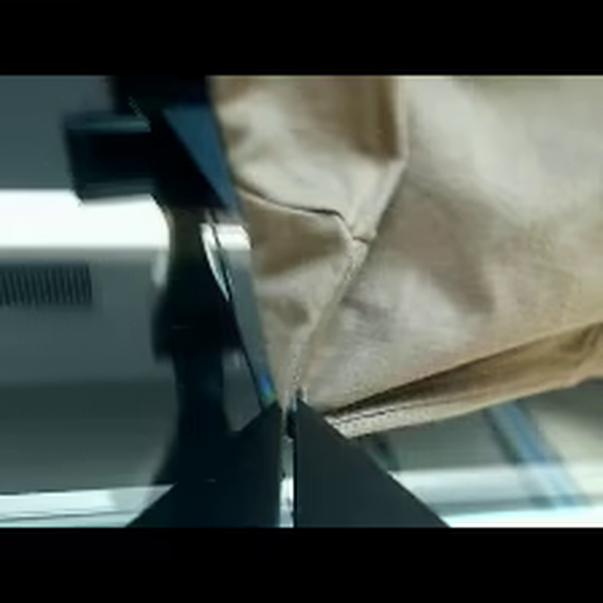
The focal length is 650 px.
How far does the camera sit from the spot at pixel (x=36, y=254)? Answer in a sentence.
The depth of the spot at pixel (x=36, y=254) is 19.7 centimeters.
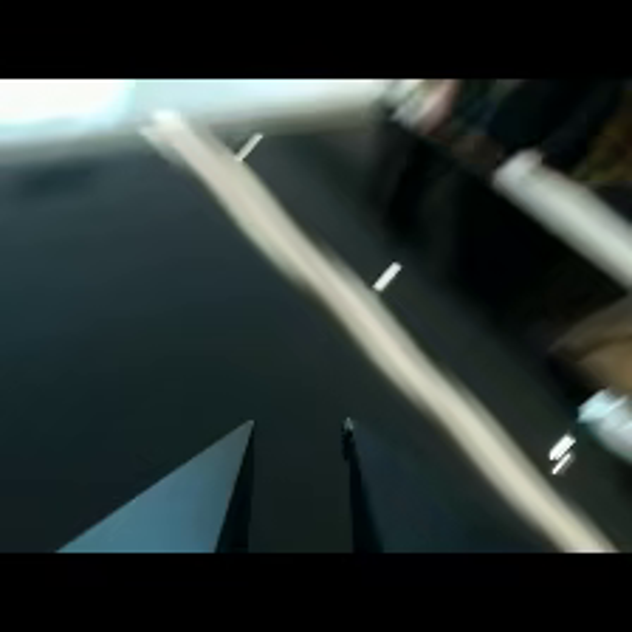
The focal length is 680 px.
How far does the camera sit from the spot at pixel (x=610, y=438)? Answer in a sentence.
The depth of the spot at pixel (x=610, y=438) is 81.9 centimeters.
